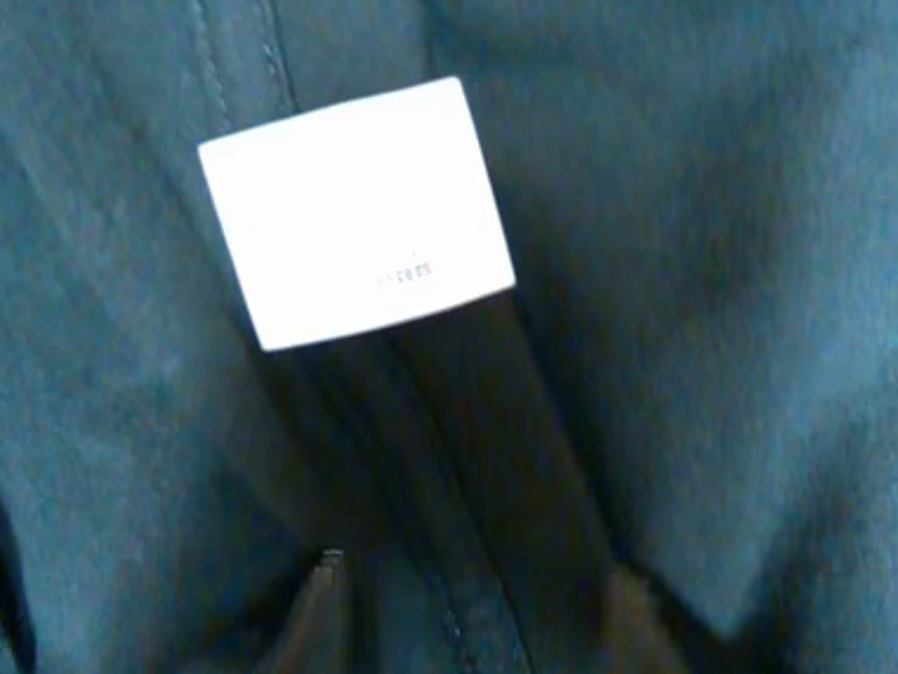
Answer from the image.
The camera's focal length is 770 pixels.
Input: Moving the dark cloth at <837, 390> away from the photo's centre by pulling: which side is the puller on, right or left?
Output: Right.
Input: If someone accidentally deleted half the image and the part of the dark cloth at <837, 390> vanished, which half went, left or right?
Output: Right.
